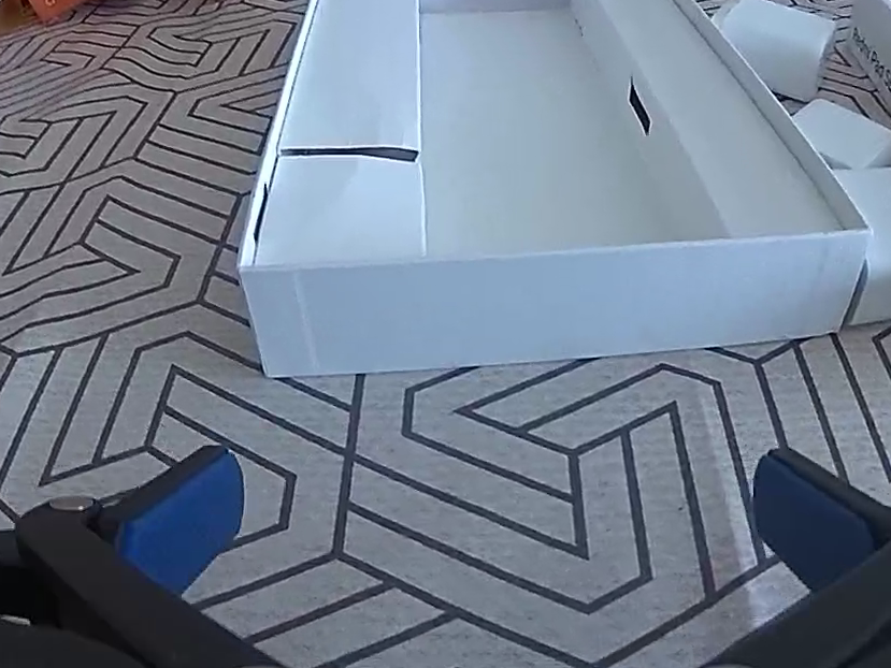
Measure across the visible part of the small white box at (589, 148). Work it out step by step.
True size ≈ 17.2 cm
Opposite edges: (261, 170), (800, 134)
Size in pixels = √((800 - 261)² + (170 - 134)²) = 540 px
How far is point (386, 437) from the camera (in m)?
0.201
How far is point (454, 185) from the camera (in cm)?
28.4
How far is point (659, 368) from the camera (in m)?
0.218
